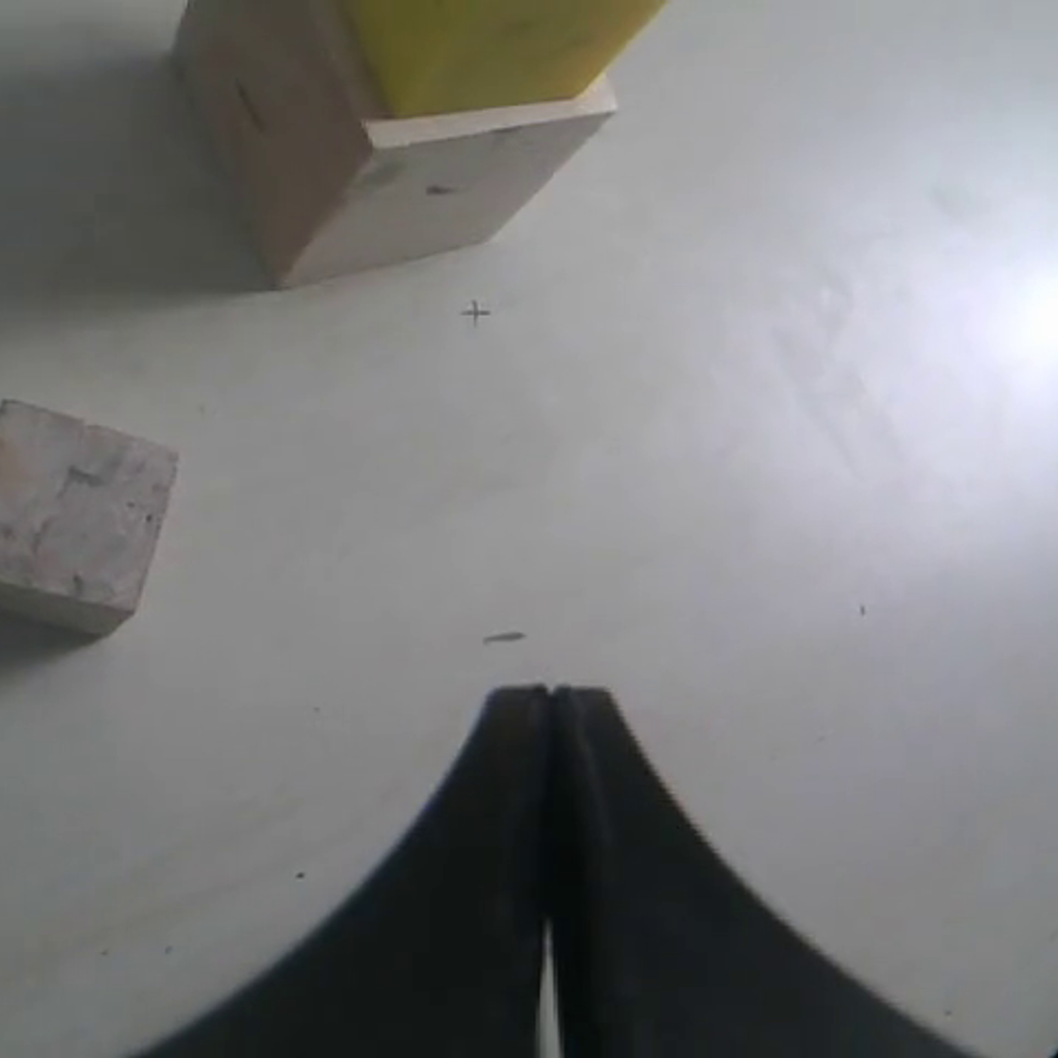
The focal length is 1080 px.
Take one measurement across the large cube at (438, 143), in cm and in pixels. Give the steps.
Real size ≈ 10.5 cm
Edge pixels: (217, 143), (583, 143)
Size in pixels = 583 - 217 = 366 px
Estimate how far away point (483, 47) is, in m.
0.24
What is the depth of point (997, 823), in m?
0.40
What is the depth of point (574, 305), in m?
0.37
